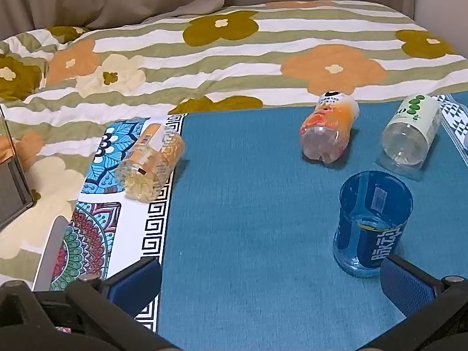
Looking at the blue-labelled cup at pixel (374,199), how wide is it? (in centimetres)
5.5cm.
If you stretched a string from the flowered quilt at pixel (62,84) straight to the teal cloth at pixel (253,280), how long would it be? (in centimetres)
103.7cm.
